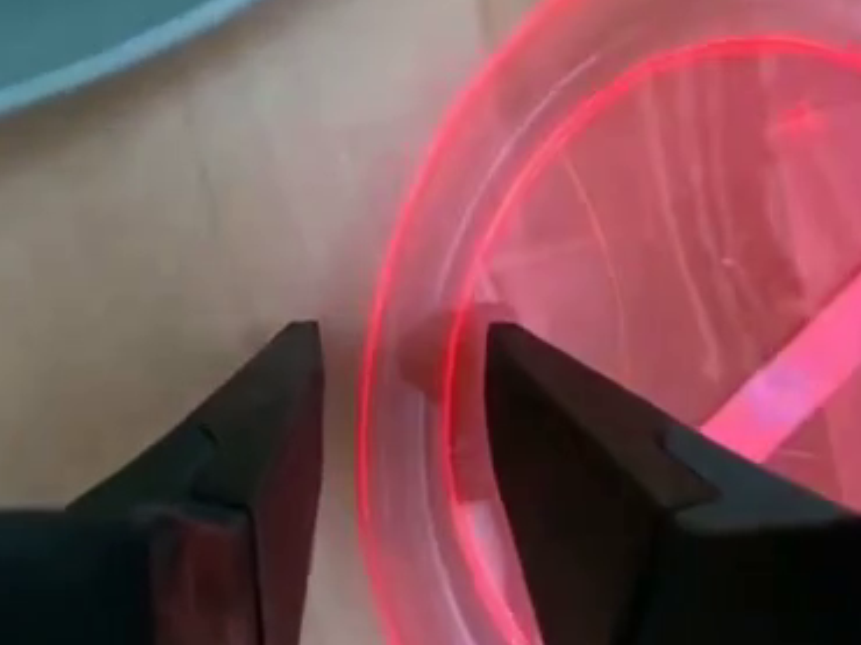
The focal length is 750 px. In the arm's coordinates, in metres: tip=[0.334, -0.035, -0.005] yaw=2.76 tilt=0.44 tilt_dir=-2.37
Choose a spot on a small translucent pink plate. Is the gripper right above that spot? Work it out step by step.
Small translucent pink plate: at (745, 273)
Spot straight below the gripper: (387, 372)
Gap right in the picture ≈ 0.065 m
Gap up in the picture ≈ 0.016 m
Picture right, in the arm's axes = (cos(yaw), sin(yaw)) = (cos(2.76), sin(2.76)) = (-0.928, 0.372)
Picture up, in the arm's axes = (-sin(yaw), cos(yaw)) = (-0.372, -0.928)
Move = gap right · picture right + gap up · picture up = 0.065 · (-0.928, 0.372) + 0.016 · (-0.372, -0.928) = (-0.066, 0.009) m
Target = tip + move = (0.334, -0.035) + (-0.066, 0.009) = (0.268, -0.026) m
Distance to move = √((-0.066)² + 0.009²) = 0.067 m
Lined up (within 0.02 m)? 0.067 ≥ 0.02, so no
